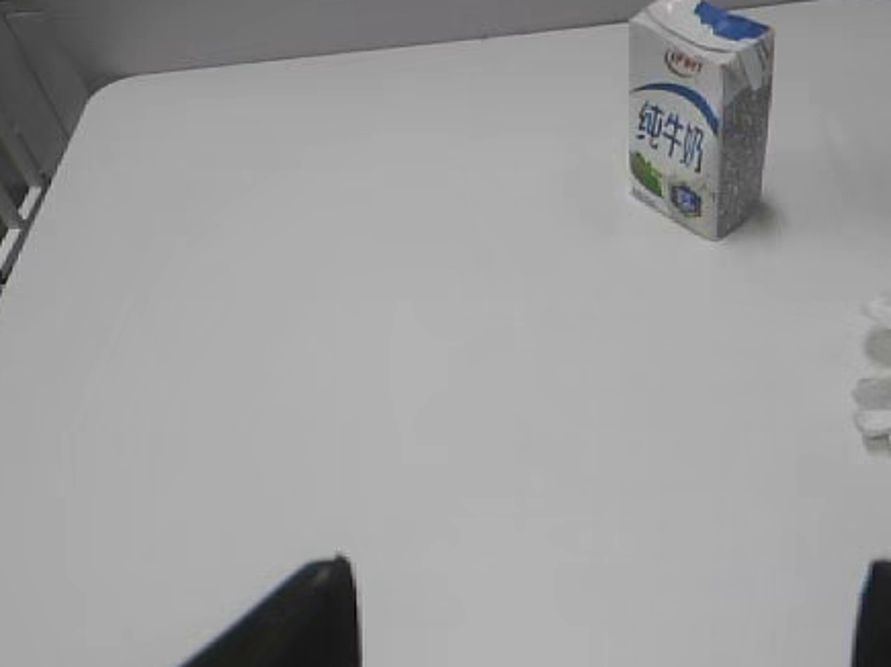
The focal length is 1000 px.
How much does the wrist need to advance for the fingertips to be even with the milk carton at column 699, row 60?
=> 0.37 m
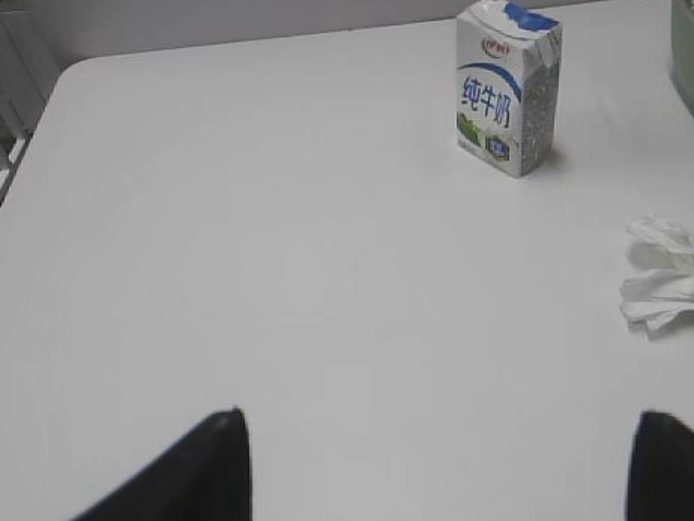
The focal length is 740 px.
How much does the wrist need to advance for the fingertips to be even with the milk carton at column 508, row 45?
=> 0.37 m
